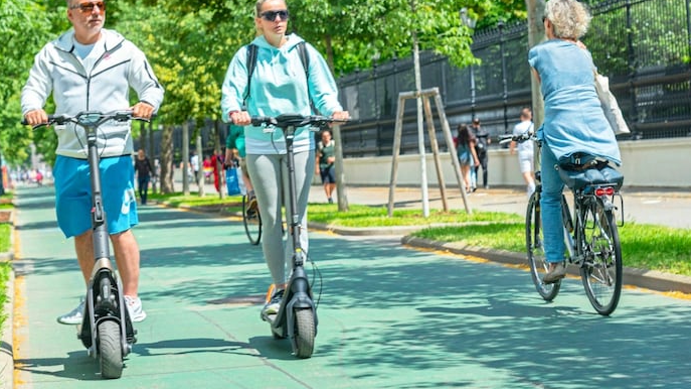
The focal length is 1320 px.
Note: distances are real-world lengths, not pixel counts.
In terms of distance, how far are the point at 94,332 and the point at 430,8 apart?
52.8 feet

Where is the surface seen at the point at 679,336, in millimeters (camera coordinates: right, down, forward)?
(1881, 796, 7440)

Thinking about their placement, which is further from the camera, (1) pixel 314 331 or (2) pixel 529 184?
(2) pixel 529 184

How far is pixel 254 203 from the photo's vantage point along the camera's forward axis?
53.5 feet

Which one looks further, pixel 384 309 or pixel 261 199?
pixel 384 309

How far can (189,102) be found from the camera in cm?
3790

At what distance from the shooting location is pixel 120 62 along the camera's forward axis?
293 inches

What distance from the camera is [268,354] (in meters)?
7.52

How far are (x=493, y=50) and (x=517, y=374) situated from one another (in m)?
24.1

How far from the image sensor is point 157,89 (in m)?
7.49

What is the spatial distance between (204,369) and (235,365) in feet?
0.58

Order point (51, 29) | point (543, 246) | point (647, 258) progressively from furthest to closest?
point (51, 29)
point (647, 258)
point (543, 246)

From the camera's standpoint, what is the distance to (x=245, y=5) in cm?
2309

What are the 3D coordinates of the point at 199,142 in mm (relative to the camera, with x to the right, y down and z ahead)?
(-4963, -1763, 45024)

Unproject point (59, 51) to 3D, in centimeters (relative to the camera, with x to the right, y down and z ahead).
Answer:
(-160, -80, 740)

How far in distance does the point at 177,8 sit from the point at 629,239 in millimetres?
13971

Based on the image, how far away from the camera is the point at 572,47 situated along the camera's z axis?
8589 millimetres

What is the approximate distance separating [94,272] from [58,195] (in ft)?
2.01

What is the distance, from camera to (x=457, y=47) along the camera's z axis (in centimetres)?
2415

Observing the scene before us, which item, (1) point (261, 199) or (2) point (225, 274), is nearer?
(1) point (261, 199)

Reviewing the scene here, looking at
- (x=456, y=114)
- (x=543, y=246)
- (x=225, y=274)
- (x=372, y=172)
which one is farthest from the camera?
(x=372, y=172)

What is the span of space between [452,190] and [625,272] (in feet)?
68.0

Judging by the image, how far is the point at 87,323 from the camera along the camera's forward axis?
699 centimetres
